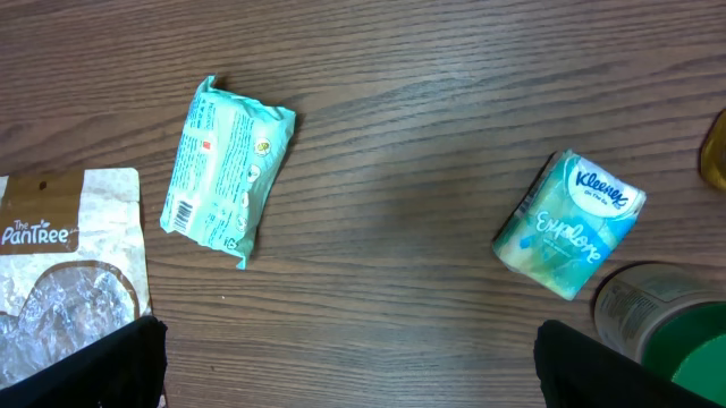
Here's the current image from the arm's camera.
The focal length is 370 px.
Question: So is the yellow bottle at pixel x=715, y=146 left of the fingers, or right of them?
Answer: I'm going with right.

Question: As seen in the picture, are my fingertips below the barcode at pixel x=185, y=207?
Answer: Yes.

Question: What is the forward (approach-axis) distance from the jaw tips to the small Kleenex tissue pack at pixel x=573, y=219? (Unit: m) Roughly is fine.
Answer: 0.12 meters.

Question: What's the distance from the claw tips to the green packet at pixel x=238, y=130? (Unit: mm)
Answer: Distance is 185 millimeters.

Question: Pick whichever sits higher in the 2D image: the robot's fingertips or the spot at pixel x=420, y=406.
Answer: The robot's fingertips are higher in the 2D image.

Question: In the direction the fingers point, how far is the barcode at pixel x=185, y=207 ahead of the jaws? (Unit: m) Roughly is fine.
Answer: I'd say 0.17 meters.

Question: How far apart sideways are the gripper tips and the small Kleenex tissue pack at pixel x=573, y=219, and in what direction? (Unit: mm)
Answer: My estimate is 122 millimeters right.

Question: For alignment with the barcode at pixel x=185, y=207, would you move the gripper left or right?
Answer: Hmm, left.

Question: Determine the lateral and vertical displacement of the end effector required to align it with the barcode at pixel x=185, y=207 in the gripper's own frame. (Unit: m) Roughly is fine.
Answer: Move 0.13 meters left and 0.04 meters down.

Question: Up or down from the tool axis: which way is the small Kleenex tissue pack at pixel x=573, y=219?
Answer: Go down.

